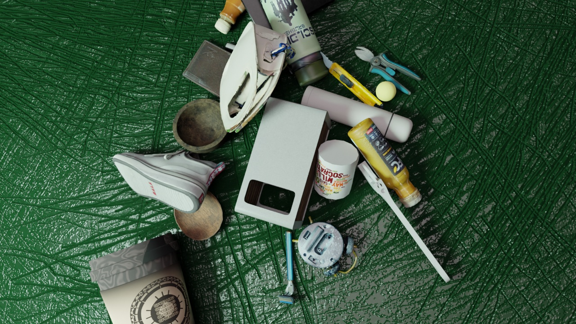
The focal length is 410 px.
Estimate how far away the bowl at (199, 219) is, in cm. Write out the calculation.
Edges: (179, 228), (221, 206)
True size across the view ~ 10.1 cm
Size in pixels = sqrt((221 - 179)**2 + (228 - 206)**2) = 47 px
Depth = focal length * true size / size in pixels = 410 * 10.1 / 47 = 88.1 cm
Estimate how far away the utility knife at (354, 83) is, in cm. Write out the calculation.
Edges: (320, 53), (382, 107)
True size across the view ~ 17.2 cm
Size in pixels = sqrt((382 - 320)**2 + (107 - 53)**2) = 82 px
Depth = focal length * true size / size in pixels = 410 * 17.2 / 82 = 86.0 cm
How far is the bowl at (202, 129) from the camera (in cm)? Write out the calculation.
Edges: (199, 98), (199, 153)
True size across the view ~ 11.7 cm
Size in pixels = 153 - 98 = 55 px
Depth = focal length * true size / size in pixels = 410 * 11.7 / 55 = 87.2 cm
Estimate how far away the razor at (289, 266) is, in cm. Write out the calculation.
Edges: (286, 231), (286, 303)
True size across the view ~ 14.8 cm
Size in pixels = 303 - 231 = 72 px
Depth = focal length * true size / size in pixels = 410 * 14.8 / 72 = 84.3 cm
